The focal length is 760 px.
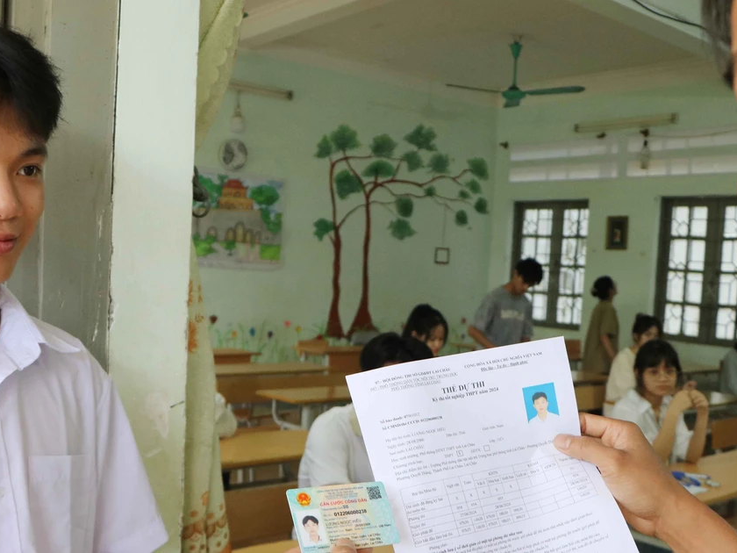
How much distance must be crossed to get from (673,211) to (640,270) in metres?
0.70

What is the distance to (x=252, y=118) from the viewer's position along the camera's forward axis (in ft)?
23.3

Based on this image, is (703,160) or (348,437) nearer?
(348,437)

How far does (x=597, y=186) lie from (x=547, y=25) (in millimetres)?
2384

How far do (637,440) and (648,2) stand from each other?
12.0 ft

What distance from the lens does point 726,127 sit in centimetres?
754

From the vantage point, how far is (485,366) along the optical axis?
95cm

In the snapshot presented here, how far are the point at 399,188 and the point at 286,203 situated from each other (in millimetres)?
1458

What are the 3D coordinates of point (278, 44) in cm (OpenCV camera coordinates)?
(-86, -221, 725)

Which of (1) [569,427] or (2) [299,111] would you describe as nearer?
(1) [569,427]

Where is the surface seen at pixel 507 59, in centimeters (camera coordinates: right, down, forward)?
(138, -216, 763)

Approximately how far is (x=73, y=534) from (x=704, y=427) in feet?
10.6

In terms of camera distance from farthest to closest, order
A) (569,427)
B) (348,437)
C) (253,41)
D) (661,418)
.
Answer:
1. (253,41)
2. (661,418)
3. (348,437)
4. (569,427)

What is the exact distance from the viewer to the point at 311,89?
24.9ft

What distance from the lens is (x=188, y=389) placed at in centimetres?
154

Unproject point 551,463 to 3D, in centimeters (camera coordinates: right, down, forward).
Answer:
(23, 23, 96)

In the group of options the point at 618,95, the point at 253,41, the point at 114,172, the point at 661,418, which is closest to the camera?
the point at 114,172

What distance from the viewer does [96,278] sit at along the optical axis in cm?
141

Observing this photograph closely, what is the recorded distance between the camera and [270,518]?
2.61 m

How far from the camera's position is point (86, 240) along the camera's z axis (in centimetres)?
140

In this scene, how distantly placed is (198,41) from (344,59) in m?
6.57

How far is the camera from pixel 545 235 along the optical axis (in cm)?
896

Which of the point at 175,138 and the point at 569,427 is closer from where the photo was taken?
the point at 569,427
